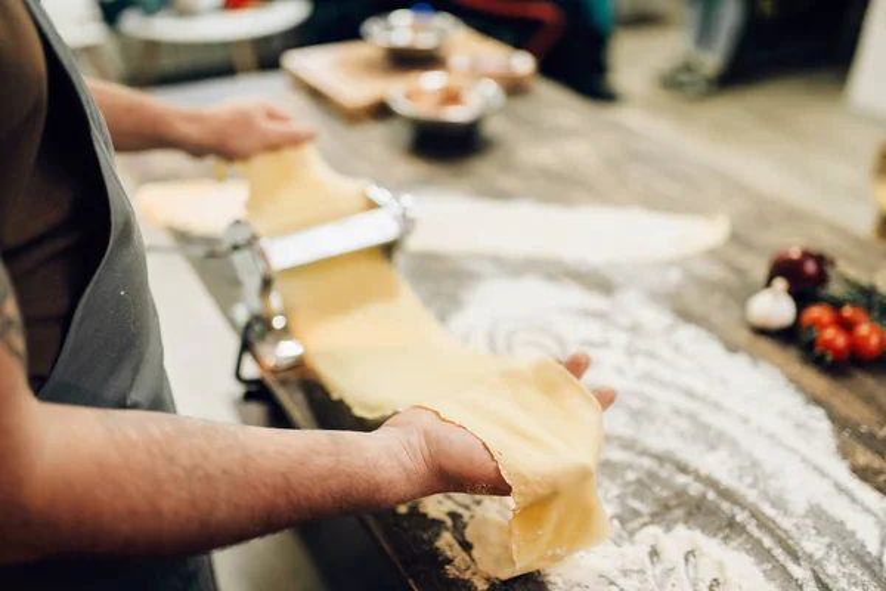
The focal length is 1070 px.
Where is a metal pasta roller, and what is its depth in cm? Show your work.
Location: (297, 254)
Opposite edges: (237, 364), (392, 192)
Size in pixels = √((392 - 237)² + (364 - 192)²) = 232 px
Real size ≈ 25.4 cm
Distance = focal length × real size / size in pixels = 1070 × 25.4 / 232 = 117.1 cm
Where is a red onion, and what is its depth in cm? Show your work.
Location: (801, 269)
Opposite edges: (770, 268), (826, 272)
Size in pixels = √((826 - 770)² + (272 - 268)²) = 56 px
Real size ≈ 6.5 cm
Distance = focal length × real size / size in pixels = 1070 × 6.5 / 56 = 124.2 cm
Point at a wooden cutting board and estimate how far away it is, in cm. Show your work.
Location: (369, 70)
Opposite edges: (296, 79), (511, 49)
Size in pixels = √((511 - 296)² + (79 - 49)²) = 217 px
Real size ≈ 38.0 cm
Distance = focal length × real size / size in pixels = 1070 × 38.0 / 217 = 187.4 cm
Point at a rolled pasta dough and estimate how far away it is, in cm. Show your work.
Location: (434, 371)
Opposite edges: (248, 164), (594, 542)
Size in pixels = √((594 - 248)² + (542 - 164)²) = 512 px
Real size ≈ 52.7 cm
Distance = focal length × real size / size in pixels = 1070 × 52.7 / 512 = 110.1 cm
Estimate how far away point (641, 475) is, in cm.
105.1
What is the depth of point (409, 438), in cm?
89.1
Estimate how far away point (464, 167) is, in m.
1.59
